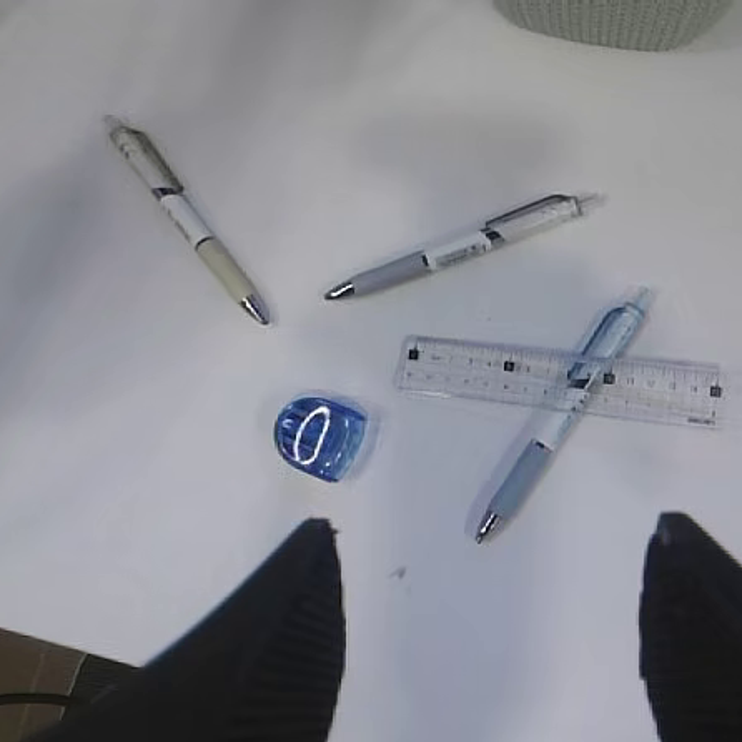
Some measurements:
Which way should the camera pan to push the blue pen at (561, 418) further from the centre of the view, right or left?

left

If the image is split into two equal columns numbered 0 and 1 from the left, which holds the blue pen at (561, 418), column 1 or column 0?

column 1

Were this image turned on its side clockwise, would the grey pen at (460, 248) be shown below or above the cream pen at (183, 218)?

below

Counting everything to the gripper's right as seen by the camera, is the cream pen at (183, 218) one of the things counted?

no

